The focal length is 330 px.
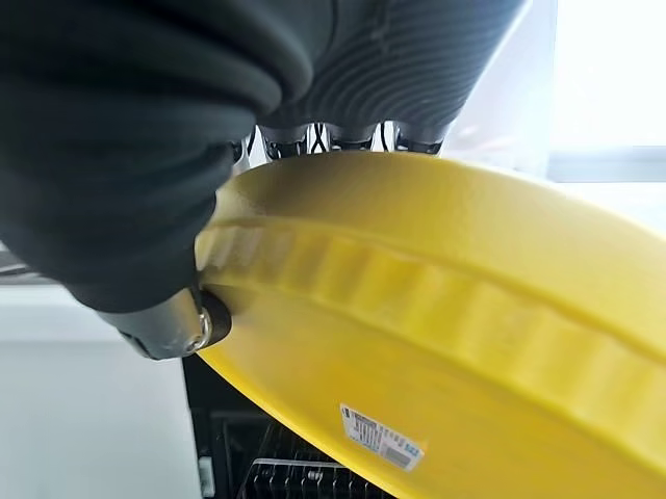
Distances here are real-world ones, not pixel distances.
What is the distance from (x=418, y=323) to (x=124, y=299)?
6.1cm

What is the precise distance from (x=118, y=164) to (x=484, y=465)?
137mm

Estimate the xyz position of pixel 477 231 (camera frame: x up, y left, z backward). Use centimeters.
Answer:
(0.7, -3.1, -6.3)

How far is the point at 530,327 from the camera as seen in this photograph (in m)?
0.06

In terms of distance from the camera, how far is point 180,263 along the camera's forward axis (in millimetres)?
74

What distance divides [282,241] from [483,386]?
0.173 ft

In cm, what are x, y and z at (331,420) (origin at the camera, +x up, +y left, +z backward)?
(-7.6, -0.7, -16.3)

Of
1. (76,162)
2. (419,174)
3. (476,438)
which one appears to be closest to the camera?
(76,162)

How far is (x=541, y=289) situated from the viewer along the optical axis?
58 millimetres

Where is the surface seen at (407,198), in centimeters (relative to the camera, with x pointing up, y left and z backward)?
(1.5, -1.9, -7.1)

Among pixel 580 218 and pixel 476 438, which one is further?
pixel 476 438

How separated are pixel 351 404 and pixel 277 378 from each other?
0.125 ft

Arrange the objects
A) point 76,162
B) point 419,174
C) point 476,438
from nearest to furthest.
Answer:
point 76,162 < point 419,174 < point 476,438

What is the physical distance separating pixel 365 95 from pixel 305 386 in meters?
0.11

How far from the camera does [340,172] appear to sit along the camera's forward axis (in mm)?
83

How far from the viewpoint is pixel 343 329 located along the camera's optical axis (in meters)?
0.08

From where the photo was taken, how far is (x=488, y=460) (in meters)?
0.11

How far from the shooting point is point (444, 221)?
6.6cm

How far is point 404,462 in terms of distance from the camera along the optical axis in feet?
0.48

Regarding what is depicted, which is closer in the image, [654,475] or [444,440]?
[654,475]

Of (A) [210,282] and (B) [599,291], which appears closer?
(B) [599,291]

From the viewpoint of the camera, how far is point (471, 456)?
0.11m
